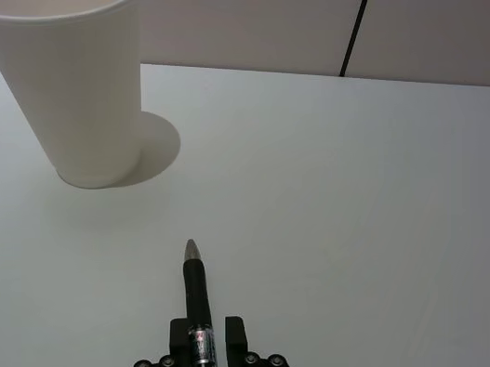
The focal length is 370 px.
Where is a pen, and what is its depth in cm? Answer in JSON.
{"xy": [201, 334], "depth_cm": 16.4}
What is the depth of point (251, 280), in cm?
20.7
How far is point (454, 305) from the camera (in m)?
0.201
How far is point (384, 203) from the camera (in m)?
0.249
